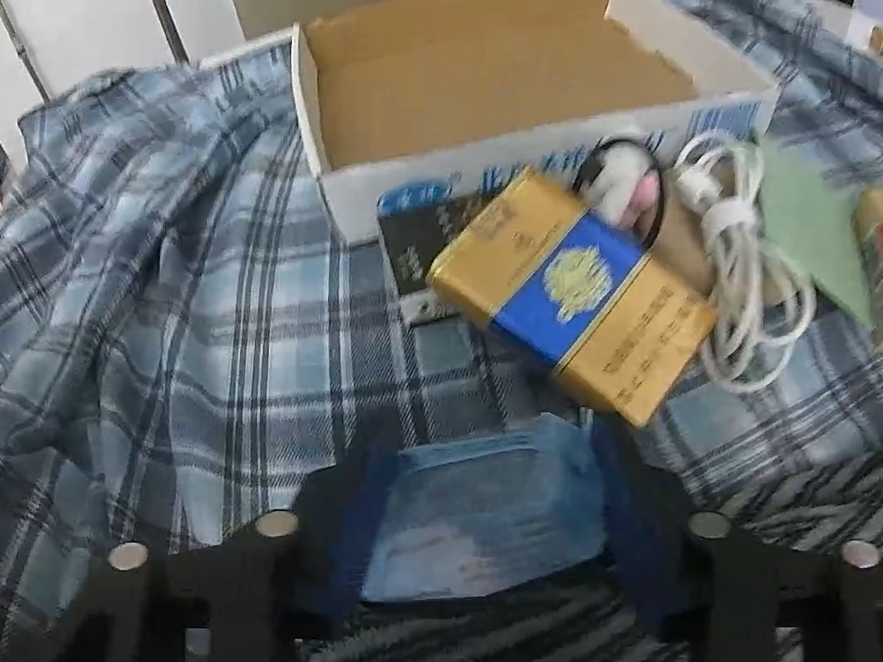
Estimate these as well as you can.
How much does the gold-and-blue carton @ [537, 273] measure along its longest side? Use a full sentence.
The true length of the gold-and-blue carton @ [537, 273], not its pixel size, is 8.5 cm.
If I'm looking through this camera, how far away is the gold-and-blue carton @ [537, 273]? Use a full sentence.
The photo places the gold-and-blue carton @ [537, 273] at a depth of 17.1 cm.
